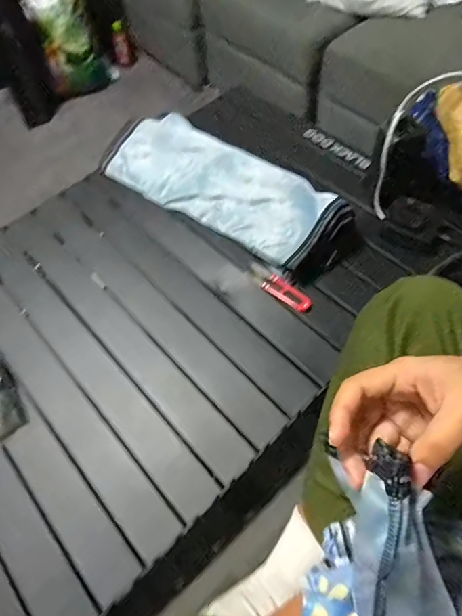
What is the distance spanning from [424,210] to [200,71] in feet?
4.13

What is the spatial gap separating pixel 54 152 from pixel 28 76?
30.0 cm

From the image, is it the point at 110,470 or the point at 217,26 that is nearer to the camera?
the point at 110,470

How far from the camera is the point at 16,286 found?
0.64 metres

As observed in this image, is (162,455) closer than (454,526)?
No

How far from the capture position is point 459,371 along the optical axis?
0.26m

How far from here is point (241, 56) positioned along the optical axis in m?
1.40

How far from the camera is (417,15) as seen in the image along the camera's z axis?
1.03m

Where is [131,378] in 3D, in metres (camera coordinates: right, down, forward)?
(-0.137, 0.097, 0.545)

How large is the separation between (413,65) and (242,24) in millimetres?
576

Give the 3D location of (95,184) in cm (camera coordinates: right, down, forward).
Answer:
(-25.7, -23.4, 74.7)

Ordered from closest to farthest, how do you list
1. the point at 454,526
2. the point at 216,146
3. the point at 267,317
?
the point at 454,526 < the point at 267,317 < the point at 216,146

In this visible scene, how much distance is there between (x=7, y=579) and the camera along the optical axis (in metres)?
0.44

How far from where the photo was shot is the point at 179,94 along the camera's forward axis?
1.60 meters

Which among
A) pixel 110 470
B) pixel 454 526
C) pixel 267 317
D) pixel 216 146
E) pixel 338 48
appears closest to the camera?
pixel 454 526

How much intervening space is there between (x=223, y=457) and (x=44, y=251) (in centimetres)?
45.7

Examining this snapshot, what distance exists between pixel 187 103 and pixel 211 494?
5.126 ft

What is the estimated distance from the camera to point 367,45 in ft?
3.81

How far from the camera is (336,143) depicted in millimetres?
754

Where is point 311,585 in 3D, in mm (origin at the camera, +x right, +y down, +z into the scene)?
(80, 275, 391)

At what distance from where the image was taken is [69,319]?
0.60 m

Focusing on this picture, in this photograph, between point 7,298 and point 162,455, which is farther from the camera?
point 7,298

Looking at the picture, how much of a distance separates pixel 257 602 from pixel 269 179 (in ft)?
1.95
